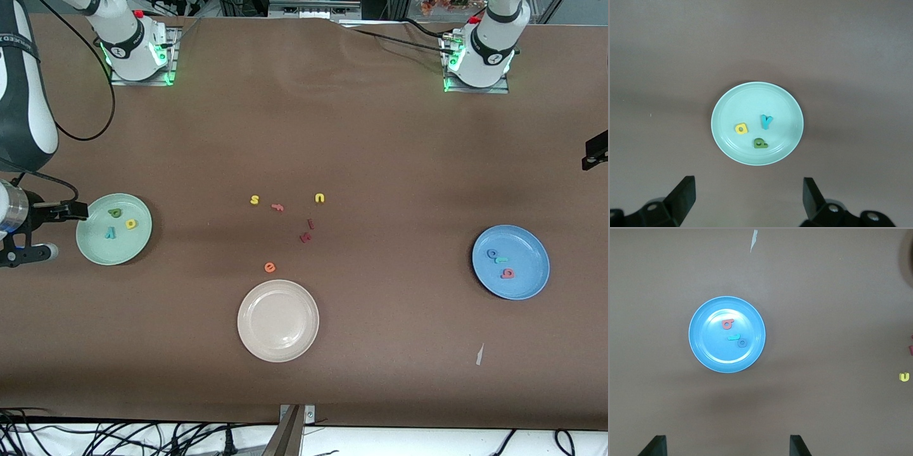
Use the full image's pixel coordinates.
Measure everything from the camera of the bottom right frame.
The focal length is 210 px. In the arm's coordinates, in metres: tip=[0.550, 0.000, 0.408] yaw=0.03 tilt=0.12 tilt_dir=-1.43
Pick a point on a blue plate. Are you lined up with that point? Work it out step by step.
Blue plate: pixel (709, 351)
Going straight down, the gripper lands at: (736, 353)
Offset right in the picture ≈ -0.071 m
Offset up in the picture ≈ 0.008 m
Picture right, in the arm's axes = (cos(yaw), sin(yaw)) = (cos(0.03), sin(0.03)) = (1.000, 0.030)
Picture up, in the arm's axes = (-sin(yaw), cos(yaw)) = (-0.030, 1.000)
Move = offset right × picture right + offset up × picture up = -0.071 × (1.000, 0.030) + 0.008 × (-0.030, 1.000) = (-0.071, 0.006) m
New position = tip + move = (0.550, 0.000) + (-0.071, 0.006) = (0.479, 0.006) m
Distance to move = √((-0.071)² + 0.006²) = 0.071 m
Lined up (within 0.02 m)? 0.071 ≥ 0.02, so no
